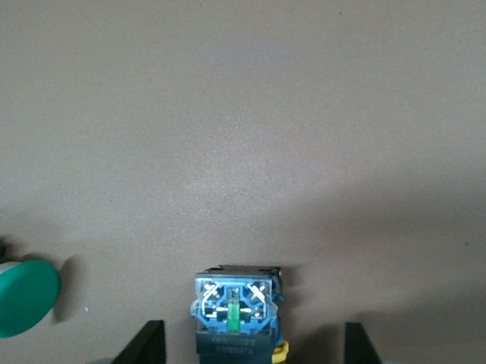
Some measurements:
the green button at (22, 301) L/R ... Left
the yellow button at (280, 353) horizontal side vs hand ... Right
